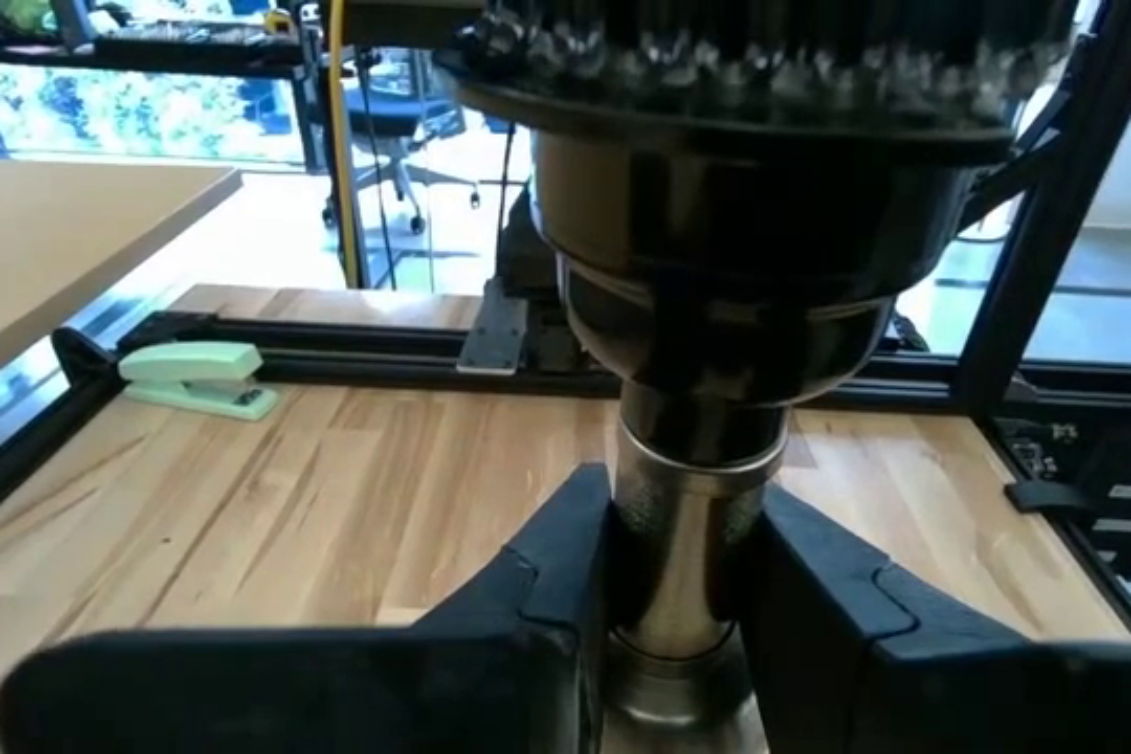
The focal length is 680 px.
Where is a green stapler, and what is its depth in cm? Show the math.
Position in the image: (183, 375)
Opposite edges: (193, 408), (205, 342)
Size in pixels = sqrt((205 - 193)**2 + (408 - 342)**2) = 67 px
Real size ~ 5.6 cm
Distance from the camera = focal length * real size / size in pixels = 680 * 5.6 / 67 = 56.8 cm
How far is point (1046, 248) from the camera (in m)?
0.52
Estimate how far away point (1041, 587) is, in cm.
44.7
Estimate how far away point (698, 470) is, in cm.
8.0
